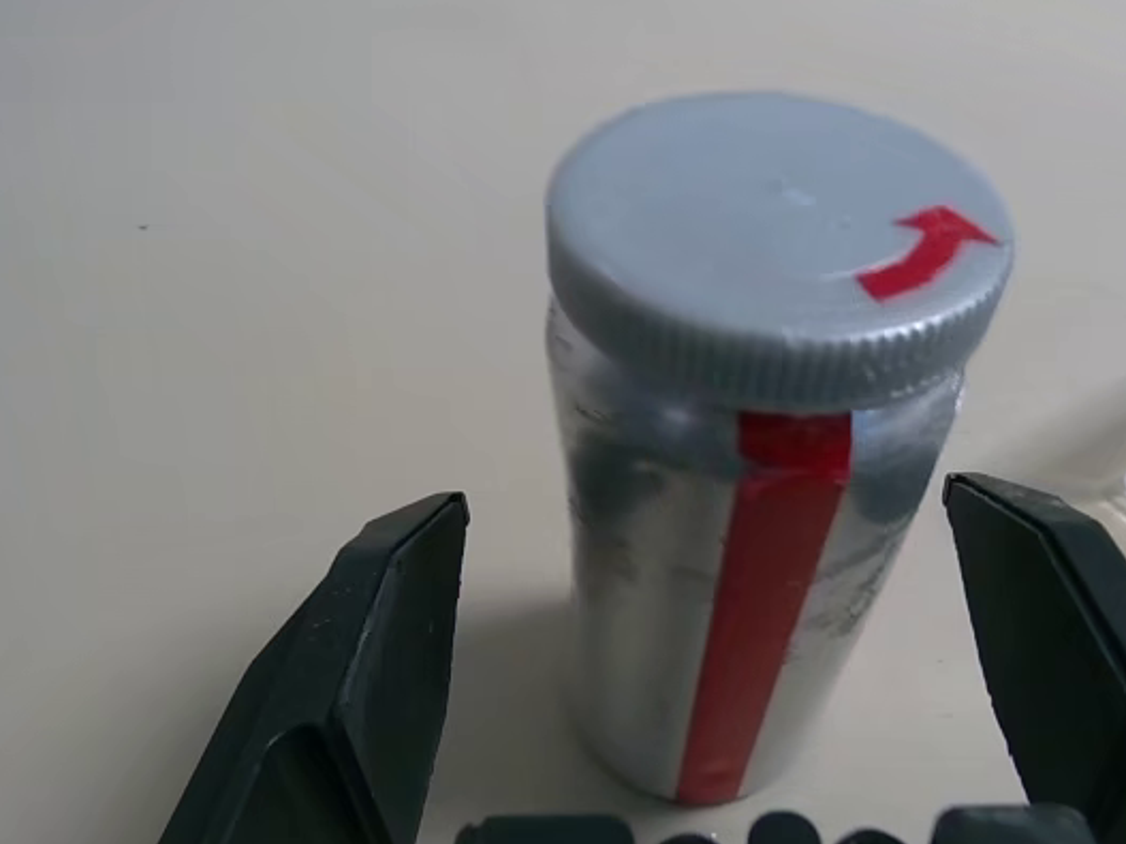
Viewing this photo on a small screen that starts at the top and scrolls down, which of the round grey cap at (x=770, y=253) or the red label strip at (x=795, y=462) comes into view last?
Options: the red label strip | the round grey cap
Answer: the red label strip
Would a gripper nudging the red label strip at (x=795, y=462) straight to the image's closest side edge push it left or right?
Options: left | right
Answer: right
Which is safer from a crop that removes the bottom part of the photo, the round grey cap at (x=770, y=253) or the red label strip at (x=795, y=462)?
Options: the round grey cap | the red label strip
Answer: the round grey cap
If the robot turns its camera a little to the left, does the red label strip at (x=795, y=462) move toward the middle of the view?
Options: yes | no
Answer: no
